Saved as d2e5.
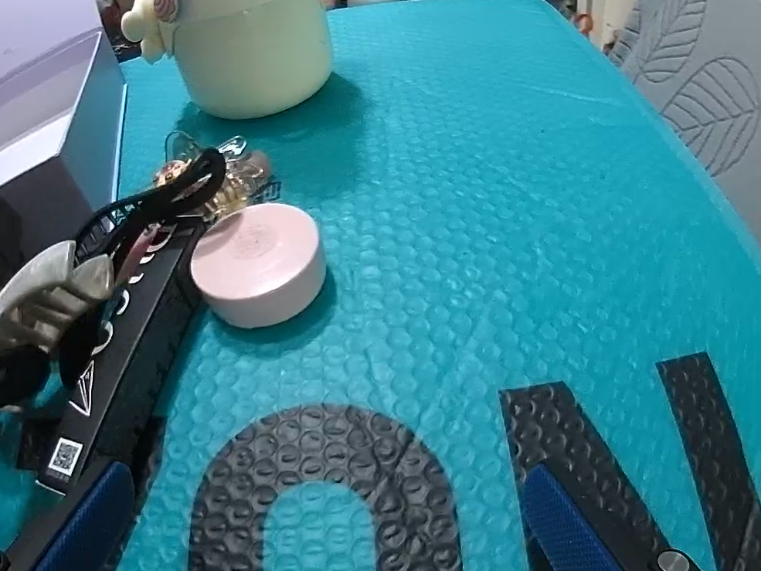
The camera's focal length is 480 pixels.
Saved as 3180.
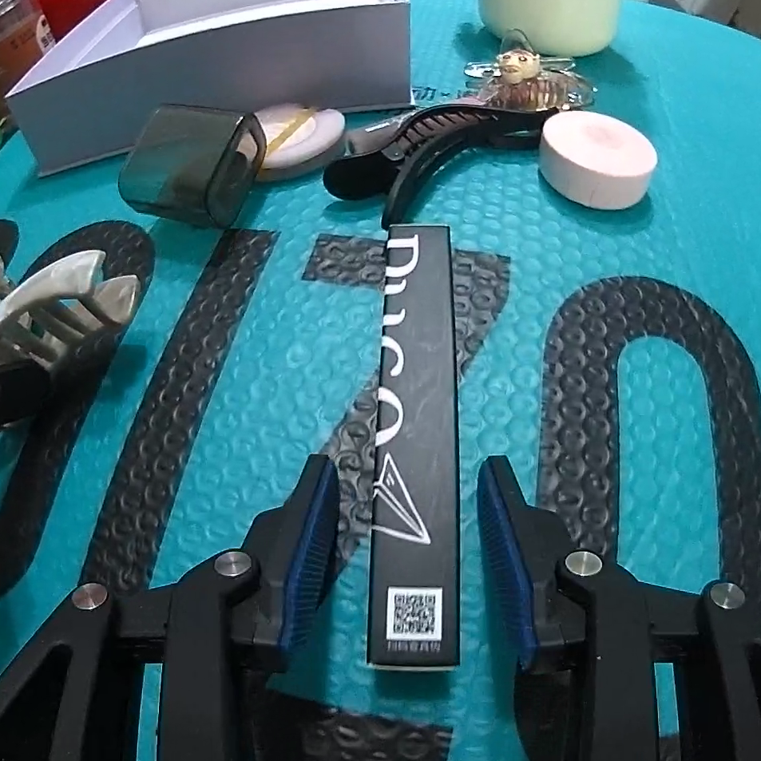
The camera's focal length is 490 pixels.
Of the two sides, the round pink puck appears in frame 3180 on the right.
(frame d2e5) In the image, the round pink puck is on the left.
